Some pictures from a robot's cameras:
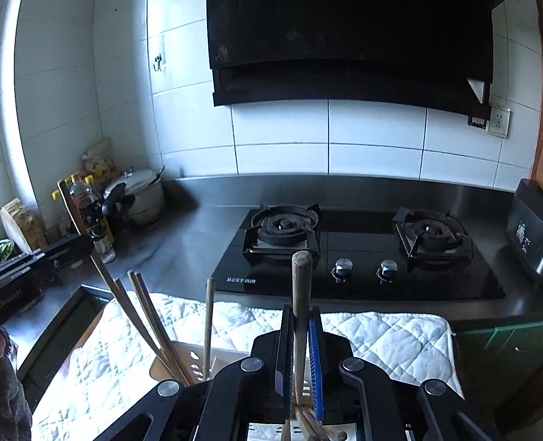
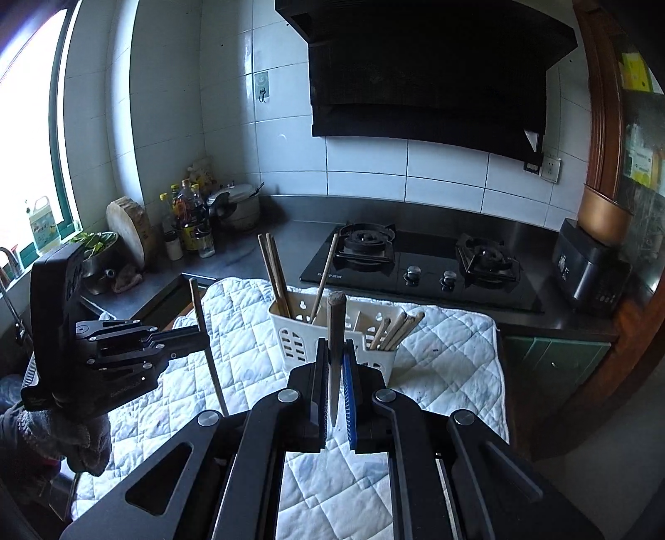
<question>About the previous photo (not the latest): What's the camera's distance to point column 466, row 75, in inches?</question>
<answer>around 21.8 inches</answer>
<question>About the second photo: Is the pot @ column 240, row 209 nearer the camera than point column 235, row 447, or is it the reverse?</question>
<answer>point column 235, row 447</answer>
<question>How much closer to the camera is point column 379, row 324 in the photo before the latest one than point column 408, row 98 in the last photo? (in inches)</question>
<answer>9.6 inches</answer>
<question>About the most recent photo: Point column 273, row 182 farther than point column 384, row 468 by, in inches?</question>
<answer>around 31.7 inches</answer>
